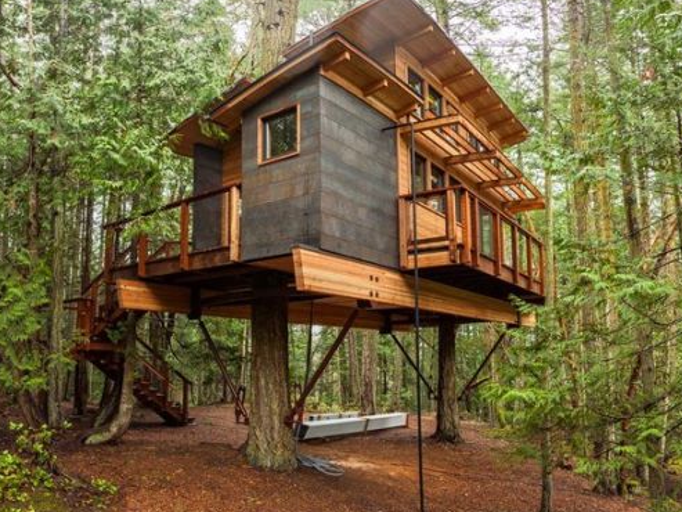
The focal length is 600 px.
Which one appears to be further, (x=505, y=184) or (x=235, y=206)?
(x=505, y=184)

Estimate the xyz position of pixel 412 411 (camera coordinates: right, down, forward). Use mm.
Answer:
(3330, 7352, 29231)

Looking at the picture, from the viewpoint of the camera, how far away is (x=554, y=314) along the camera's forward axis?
831 cm

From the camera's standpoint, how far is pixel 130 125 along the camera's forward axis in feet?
32.7

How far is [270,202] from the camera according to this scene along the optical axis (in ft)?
29.5

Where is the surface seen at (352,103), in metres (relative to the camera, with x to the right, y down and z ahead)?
(0.16, -2.37, 9.36)

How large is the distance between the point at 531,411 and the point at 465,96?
26.1 ft

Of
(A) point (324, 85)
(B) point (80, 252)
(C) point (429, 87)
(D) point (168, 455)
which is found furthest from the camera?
(B) point (80, 252)

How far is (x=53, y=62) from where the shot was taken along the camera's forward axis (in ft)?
32.0

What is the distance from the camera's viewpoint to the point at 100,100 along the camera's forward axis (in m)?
9.91

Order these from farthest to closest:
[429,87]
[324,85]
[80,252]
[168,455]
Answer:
[80,252]
[429,87]
[168,455]
[324,85]

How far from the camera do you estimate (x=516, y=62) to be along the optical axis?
17.8 m

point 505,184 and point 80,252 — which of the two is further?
point 80,252

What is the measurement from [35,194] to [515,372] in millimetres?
8249

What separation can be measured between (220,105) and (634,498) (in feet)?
37.7

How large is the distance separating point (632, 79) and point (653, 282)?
9.34 feet

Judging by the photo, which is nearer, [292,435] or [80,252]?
[292,435]

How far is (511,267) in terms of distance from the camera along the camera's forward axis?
37.1 ft

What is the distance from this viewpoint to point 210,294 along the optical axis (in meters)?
11.7

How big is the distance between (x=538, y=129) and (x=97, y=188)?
37.9ft

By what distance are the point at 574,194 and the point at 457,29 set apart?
7.67m

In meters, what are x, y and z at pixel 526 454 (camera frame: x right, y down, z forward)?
(2.35, 2.54, 8.05)

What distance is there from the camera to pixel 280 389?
10.5 m
